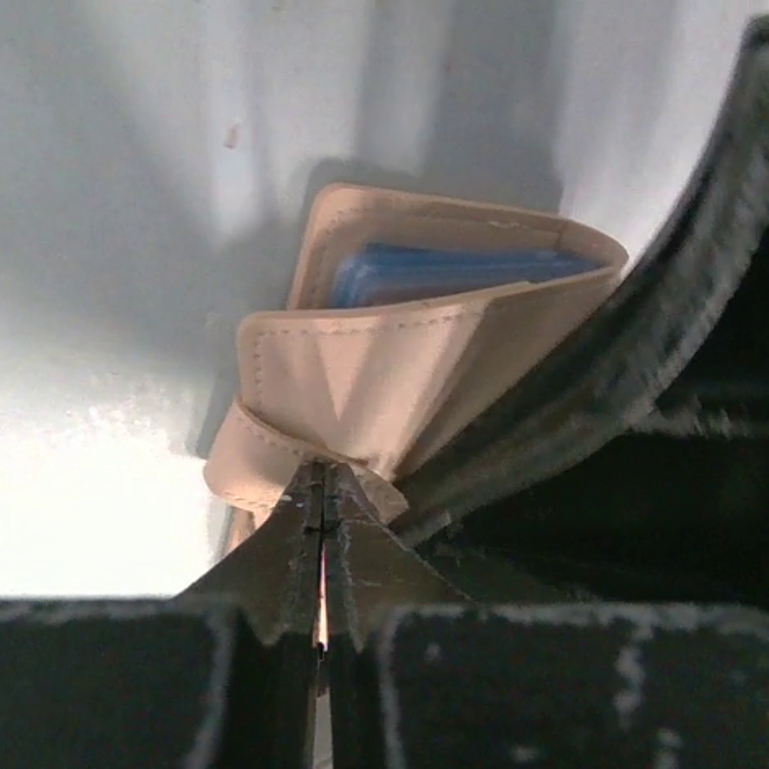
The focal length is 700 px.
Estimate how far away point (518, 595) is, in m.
0.123
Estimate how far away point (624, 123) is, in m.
0.147
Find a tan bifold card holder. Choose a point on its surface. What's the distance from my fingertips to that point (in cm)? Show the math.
Where the fingertips would meet: at (324, 482), depth ≈ 14.9 cm
Tan bifold card holder: at (369, 382), depth ≈ 13.9 cm
Ahead = object depth − fingertip depth = 13.9 − 14.9 = -1.0 cm
Right of the fingertips ≈ 0.9 cm
Down from the fingertips ≈ -2.1 cm
Straight-line distance = √(ahead² + right² + down²) = √((-1.0)² + 0.9² + (-2.1)²) = 2.5 cm
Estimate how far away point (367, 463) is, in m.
0.151
